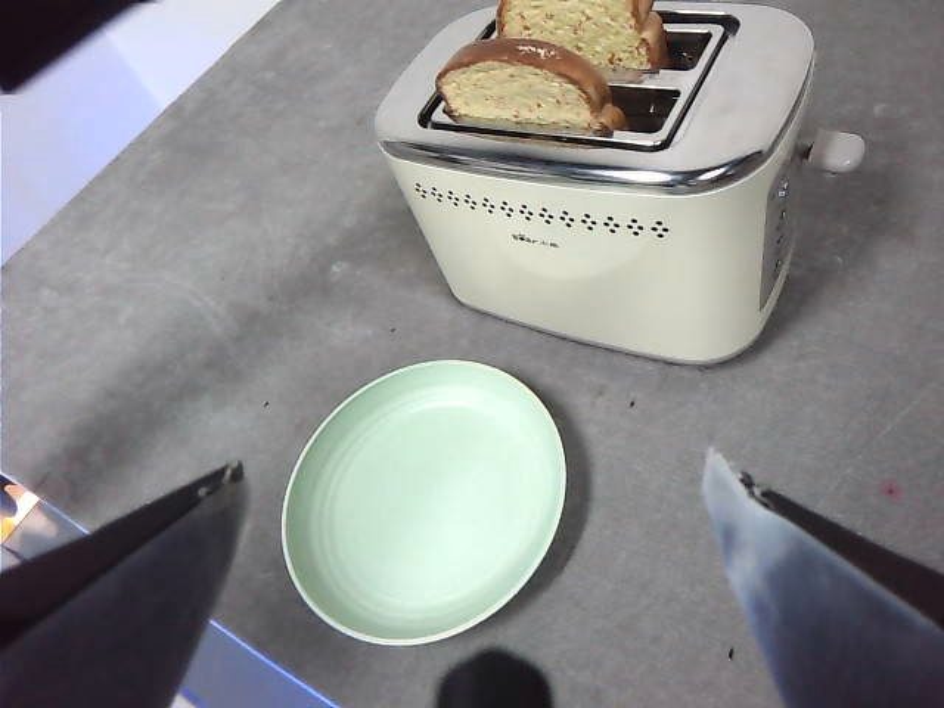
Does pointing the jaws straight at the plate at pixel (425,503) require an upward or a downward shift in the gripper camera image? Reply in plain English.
Down, as the camera sees it.

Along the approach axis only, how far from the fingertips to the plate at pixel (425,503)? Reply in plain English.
Close to 10.8 in.

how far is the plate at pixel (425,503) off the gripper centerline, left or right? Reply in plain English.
1.6 in to the left, approximately.

